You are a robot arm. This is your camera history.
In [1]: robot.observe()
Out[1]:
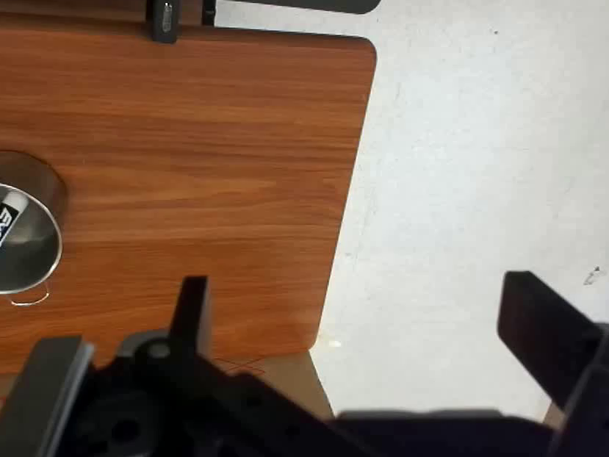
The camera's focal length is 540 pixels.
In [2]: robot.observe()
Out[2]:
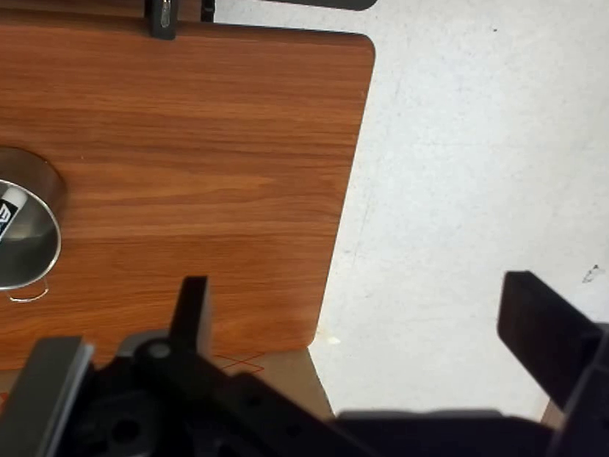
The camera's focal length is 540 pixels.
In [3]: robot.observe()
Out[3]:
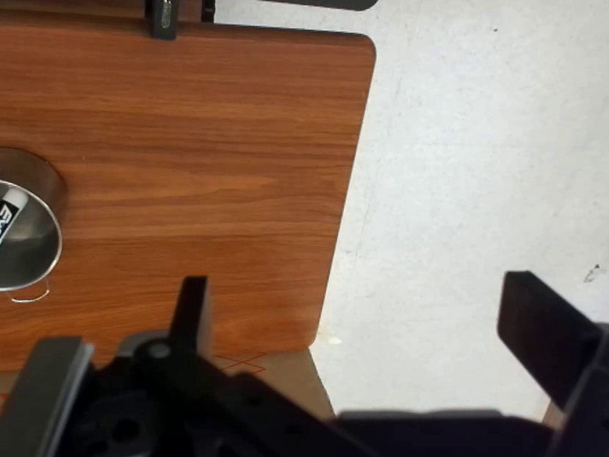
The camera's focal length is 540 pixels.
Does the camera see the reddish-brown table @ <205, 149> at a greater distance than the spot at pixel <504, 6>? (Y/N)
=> N
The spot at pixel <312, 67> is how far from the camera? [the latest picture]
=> Around 43.2 centimeters
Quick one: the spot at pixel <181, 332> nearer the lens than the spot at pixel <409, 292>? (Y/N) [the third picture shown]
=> Y
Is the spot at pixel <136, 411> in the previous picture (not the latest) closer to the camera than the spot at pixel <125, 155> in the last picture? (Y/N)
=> Y
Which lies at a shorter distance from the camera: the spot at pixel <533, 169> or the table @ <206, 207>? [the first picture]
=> The table @ <206, 207>
